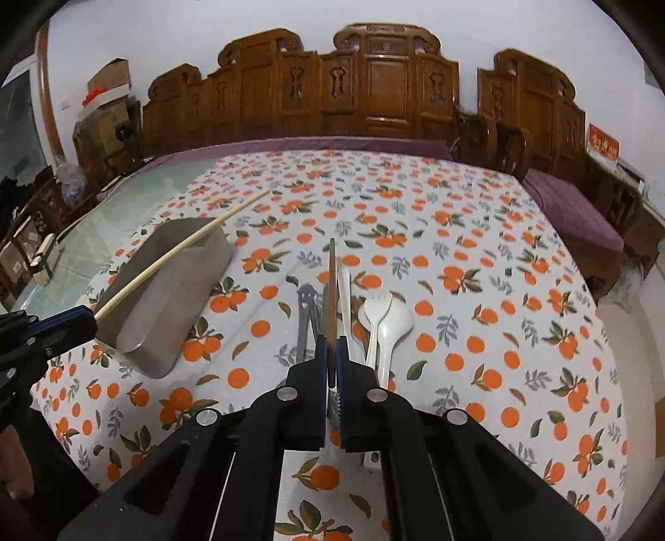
Looking at the surface at (172, 272) and the surface at (207, 320), the one further back is the surface at (172, 272).
Looking at the surface at (489, 293) and the surface at (259, 144), the one further back is the surface at (259, 144).
Measured from the camera, the closer of the surface at (434, 442) and the surface at (273, 265) is the surface at (434, 442).
From the surface at (453, 233) to the surface at (207, 320) it is 348 mm.
The surface at (453, 233) sits 344 mm from the camera.
The Euclidean distance from the surface at (273, 265) to the surface at (434, 442) measures 280 mm.
